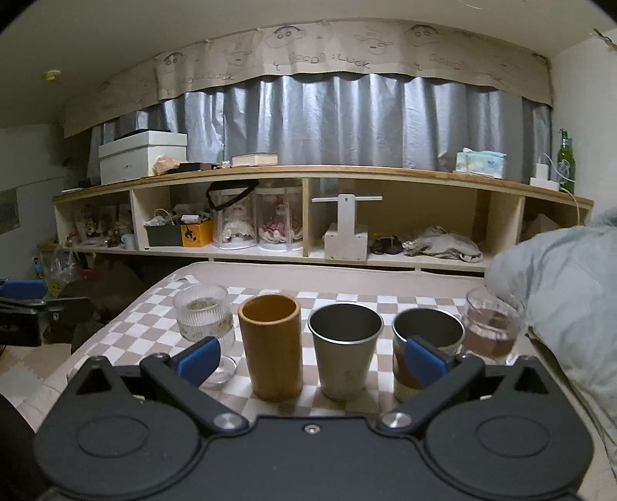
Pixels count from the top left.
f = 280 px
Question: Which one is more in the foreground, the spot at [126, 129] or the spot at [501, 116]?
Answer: the spot at [501, 116]

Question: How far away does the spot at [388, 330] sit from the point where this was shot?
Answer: about 46.7 cm

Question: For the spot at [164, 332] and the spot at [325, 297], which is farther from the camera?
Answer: the spot at [325, 297]

